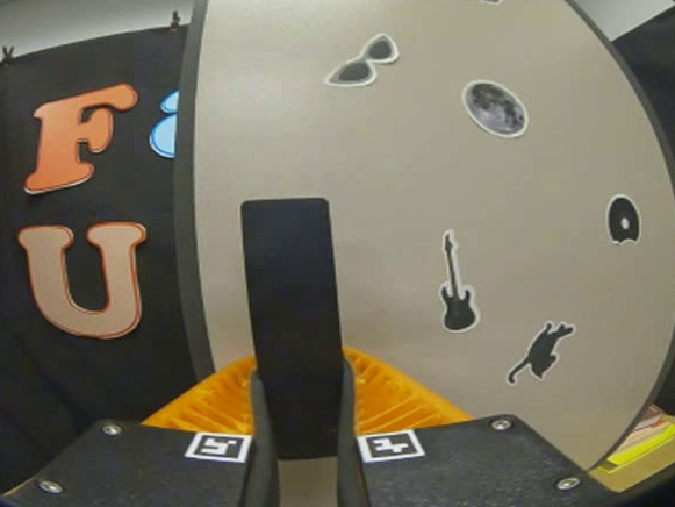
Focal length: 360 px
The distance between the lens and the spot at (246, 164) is 5.9in.
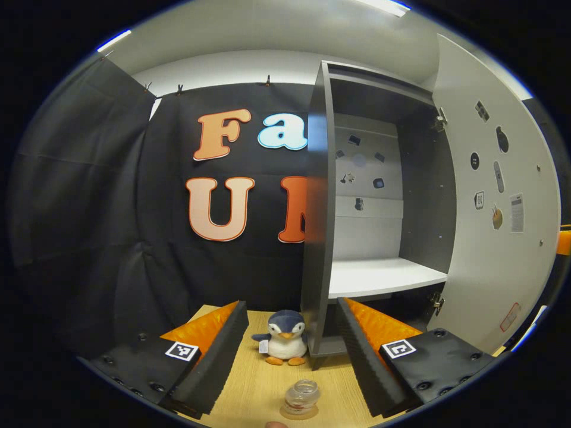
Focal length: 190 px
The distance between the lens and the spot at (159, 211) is 30.7in.
